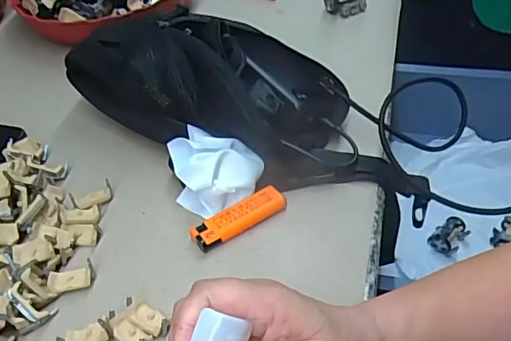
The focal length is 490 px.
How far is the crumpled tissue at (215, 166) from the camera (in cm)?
42.7
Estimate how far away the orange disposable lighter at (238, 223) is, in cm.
40.1
